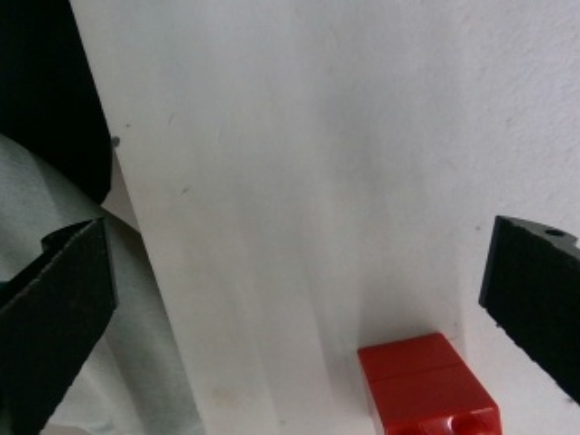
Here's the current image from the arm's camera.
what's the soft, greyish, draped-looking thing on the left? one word fabric
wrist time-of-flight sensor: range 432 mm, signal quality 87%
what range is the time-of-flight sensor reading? the time-of-flight sensor reads 432 mm.
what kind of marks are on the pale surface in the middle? small dark specks and faint smudges
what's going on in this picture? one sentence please a gripper's two dark jaws are open over a pale, slightly scuffed surface, with a shiny red block near the bottom and some greyish fabric on the left.
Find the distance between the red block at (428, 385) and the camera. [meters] 0.124 m from the camera.
